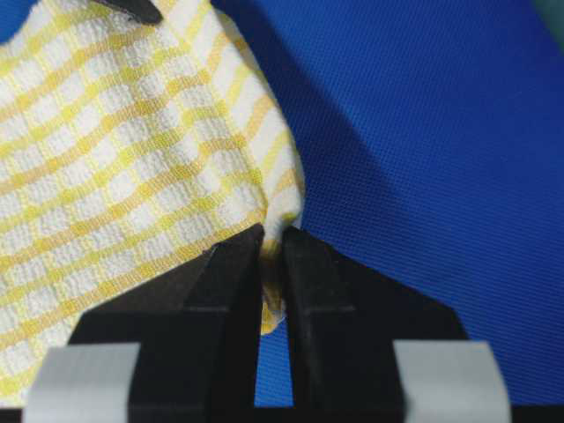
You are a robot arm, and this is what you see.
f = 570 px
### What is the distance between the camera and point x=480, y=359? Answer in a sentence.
I'd say 7.5 cm.

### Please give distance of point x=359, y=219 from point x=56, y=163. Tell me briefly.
Looks like 10.5 cm.

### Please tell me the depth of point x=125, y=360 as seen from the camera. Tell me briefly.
About 7.4 cm.

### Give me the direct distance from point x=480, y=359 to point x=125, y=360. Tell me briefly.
Best guess: 4.6 cm.

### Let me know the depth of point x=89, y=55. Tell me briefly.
Depth: 19.0 cm.

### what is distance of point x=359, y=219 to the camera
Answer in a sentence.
That's 20.0 cm.

